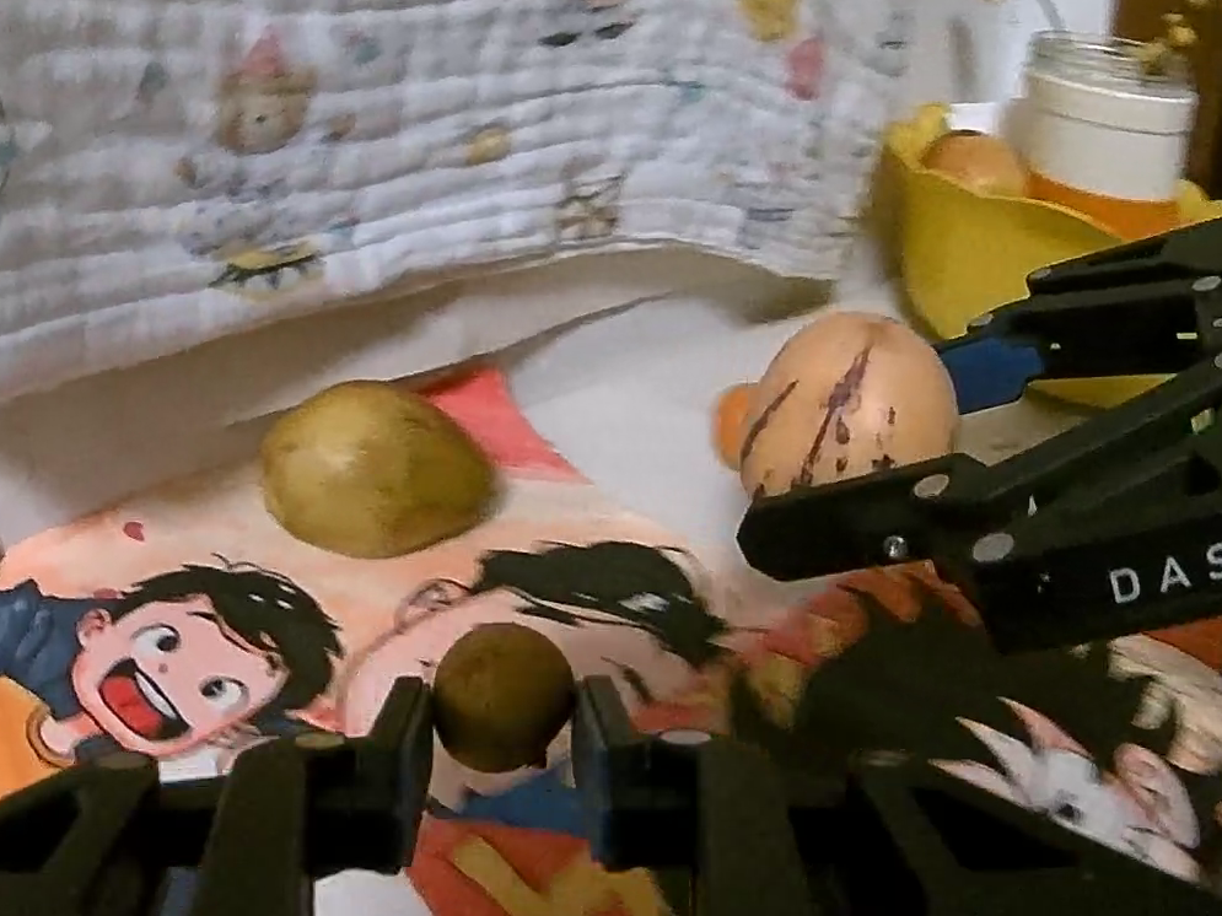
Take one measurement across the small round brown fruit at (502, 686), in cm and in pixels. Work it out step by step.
Real span ≈ 2.7 cm
Edges: (500, 625), (507, 771)
Apparent span = √((507 − 500)² + (771 − 625)²) = 146 px
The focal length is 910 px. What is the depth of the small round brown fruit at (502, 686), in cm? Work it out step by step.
Distance = focal length × real span ÷ apparent span = 910 × 2.7 ÷ 146 = 16.8 cm
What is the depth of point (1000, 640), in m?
0.12
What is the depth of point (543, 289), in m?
0.34
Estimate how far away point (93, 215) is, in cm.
19.4
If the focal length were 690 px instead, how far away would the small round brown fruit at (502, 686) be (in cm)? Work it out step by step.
Distance = focal length × real span ÷ apparent span = 690 × 2.7 ÷ 146 = 12.8 cm
